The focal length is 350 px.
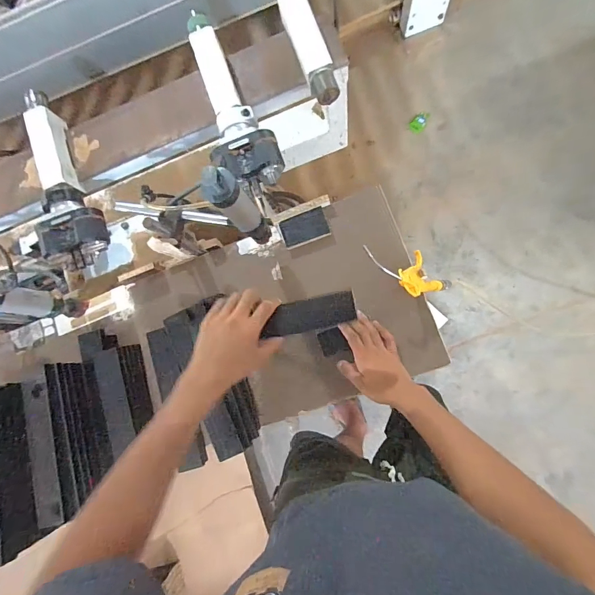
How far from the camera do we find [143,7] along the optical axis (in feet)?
4.773

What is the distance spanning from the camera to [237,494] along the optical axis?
1.432m

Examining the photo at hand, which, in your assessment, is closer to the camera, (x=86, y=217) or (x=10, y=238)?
(x=86, y=217)

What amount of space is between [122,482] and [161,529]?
1204 millimetres

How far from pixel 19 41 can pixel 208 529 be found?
1996 mm

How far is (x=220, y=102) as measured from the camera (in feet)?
2.480

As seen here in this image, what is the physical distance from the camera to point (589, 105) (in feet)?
4.325

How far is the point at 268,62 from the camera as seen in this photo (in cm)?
79.2

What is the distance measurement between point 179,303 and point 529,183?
57.97 inches

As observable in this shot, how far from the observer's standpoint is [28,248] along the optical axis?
1.135 metres

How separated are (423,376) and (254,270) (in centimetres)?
98.2

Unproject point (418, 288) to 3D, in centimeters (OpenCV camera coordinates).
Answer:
(22.4, -1.7, 65.8)

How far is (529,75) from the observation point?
1.316 m

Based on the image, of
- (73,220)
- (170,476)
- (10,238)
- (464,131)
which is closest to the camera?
(170,476)

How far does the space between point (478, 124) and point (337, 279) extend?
1195 mm

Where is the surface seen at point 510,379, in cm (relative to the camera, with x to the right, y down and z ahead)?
(88.0, 33.9, 146.6)

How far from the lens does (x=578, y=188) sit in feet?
4.660

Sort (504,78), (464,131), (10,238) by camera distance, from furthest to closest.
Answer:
(464,131) → (504,78) → (10,238)

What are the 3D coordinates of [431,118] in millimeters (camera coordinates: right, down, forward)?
(553, -741, 1468)

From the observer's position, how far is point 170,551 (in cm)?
136.2

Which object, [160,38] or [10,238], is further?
[160,38]

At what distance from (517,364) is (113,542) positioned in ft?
5.028

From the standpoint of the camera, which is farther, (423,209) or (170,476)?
(423,209)
